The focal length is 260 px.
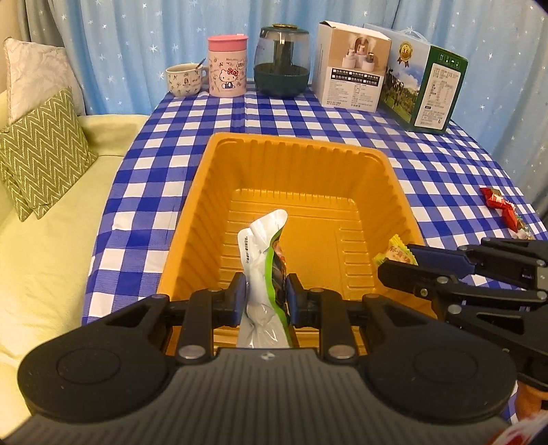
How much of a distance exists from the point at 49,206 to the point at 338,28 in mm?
1066

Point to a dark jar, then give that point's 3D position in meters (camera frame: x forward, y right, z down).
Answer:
(281,62), at (0.484, 0.031, -0.337)

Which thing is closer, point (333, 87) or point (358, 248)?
point (358, 248)

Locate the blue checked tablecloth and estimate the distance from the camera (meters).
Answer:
(445, 164), 0.396 meters

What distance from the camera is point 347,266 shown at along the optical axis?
0.255 metres

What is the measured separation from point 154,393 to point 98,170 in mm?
1053

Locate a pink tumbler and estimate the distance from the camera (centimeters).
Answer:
[227, 70], 47.7 centimeters

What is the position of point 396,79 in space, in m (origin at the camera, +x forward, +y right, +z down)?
(0.457, 0.289, -0.307)

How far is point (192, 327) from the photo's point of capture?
72 millimetres

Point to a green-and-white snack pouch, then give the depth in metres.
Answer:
[265,260], 0.138 metres

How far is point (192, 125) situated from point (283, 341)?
40.3 centimetres

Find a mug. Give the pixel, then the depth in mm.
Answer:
(185,79), 482 mm

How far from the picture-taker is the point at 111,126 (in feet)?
2.736

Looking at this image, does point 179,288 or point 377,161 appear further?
point 377,161

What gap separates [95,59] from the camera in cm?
73.3

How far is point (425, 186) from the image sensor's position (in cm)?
35.3

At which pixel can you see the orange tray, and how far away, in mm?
(202,192), 226 mm

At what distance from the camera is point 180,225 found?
19.6 centimetres

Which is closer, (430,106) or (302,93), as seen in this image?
(430,106)

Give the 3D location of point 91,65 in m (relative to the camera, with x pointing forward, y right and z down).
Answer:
(0.754, -0.753, -0.650)

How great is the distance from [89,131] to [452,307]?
119.6 cm

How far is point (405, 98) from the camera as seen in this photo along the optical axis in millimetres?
447

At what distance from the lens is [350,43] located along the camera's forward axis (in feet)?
1.329
